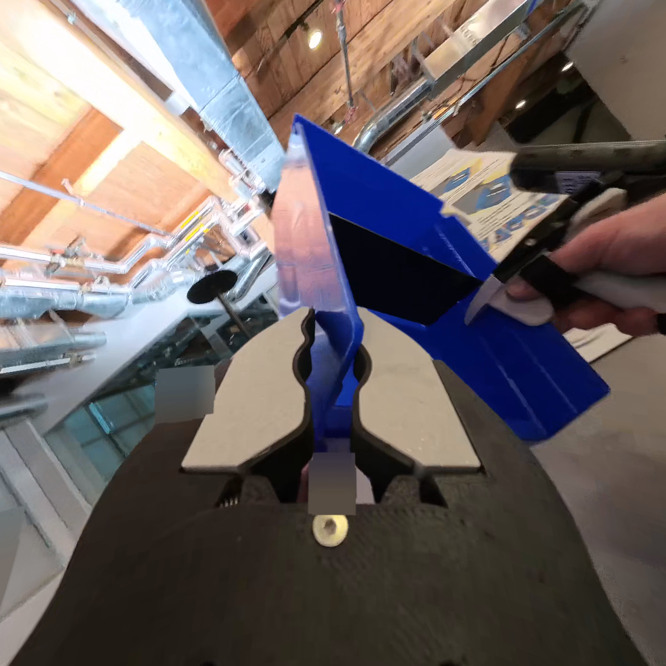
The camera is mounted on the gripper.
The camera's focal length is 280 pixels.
### How far off is the spot at x=348, y=176 from whoever took this picture, in metres? Leave out the unit.
0.30

### How far does the camera sit from the spot at x=621, y=373, in metres? Leave out the unit.
0.32

### Say the depth of the spot at x=55, y=212. (in metres) Leave out the unit.
2.22

### Give me the range from the camera to the spot at x=117, y=46. (in metres) Leave out the unit.
1.70

### I'm trying to figure out if the spot at x=256, y=63 or the spot at x=110, y=434 is closer to the camera. Which?
spot at x=256, y=63

### Need depth of the spot at x=521, y=11 from the camera. (in metres) Leave out the unit.
2.86

### Please compute the straight-line distance between the spot at x=117, y=46 and the spot at x=348, y=176. (in metres) Leave out the unit.
2.49

